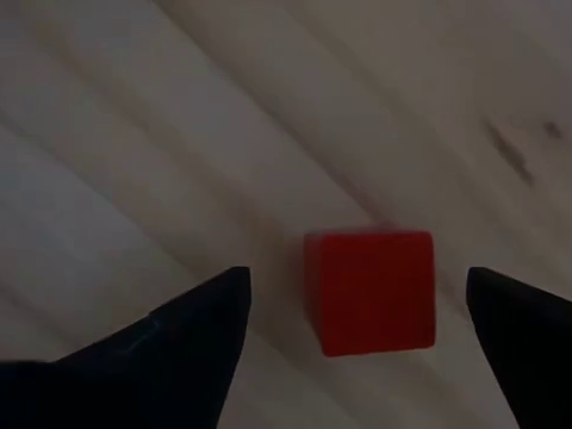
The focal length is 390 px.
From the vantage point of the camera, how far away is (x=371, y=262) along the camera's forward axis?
0.09 metres

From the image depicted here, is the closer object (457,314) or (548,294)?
(548,294)

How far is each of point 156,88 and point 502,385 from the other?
0.402ft

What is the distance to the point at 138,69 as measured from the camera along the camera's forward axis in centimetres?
11.9

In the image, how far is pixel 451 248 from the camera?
125mm

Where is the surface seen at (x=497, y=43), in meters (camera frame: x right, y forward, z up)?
(0.073, 0.126, 0.059)

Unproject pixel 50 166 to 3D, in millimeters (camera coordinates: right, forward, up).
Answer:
(-67, 117, 14)

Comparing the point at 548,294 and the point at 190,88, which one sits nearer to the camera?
the point at 548,294

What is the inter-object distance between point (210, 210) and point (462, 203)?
8.3cm

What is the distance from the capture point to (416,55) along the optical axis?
12.4 cm

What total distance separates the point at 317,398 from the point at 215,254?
0.06 meters

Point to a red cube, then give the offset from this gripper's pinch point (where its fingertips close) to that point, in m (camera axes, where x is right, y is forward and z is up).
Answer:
[371, 292], offset (-0.002, -0.019, 0.001)

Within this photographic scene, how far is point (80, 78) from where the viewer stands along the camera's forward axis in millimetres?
118

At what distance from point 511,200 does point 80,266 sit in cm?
13.9

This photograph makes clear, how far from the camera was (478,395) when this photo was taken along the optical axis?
125 mm

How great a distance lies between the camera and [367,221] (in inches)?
4.84

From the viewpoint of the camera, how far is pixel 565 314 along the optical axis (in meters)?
0.07
